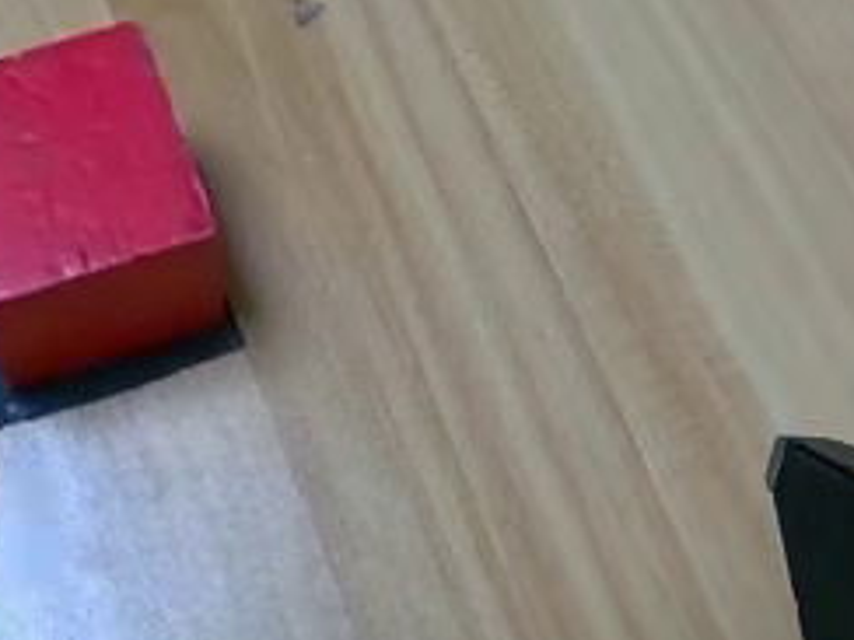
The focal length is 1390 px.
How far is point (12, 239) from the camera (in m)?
0.211
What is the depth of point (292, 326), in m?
0.249
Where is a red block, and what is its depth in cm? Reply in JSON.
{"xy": [61, 176], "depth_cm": 21.4}
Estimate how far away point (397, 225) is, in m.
0.255
